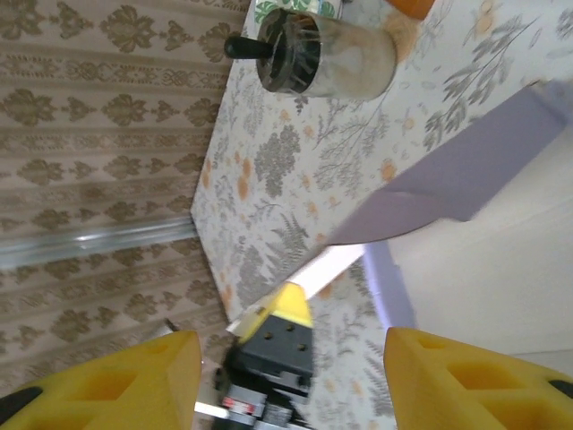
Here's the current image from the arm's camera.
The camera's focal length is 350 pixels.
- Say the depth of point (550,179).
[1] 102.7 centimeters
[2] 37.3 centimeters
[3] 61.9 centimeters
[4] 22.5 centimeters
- [4]
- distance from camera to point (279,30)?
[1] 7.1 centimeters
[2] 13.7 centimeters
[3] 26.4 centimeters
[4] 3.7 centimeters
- [3]
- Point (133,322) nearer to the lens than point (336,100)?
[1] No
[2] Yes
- [1]
